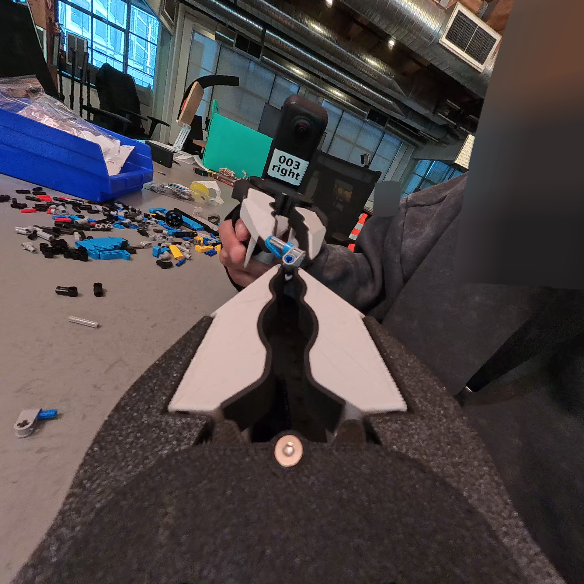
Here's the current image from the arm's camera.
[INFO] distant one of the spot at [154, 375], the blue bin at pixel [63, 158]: The blue bin at pixel [63, 158]
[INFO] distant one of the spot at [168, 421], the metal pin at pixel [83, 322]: The metal pin at pixel [83, 322]
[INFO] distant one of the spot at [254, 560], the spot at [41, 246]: The spot at [41, 246]
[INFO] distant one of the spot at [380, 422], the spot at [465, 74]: The spot at [465, 74]
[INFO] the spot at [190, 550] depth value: 0.039 m
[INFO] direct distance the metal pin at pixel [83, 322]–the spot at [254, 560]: 0.257 m
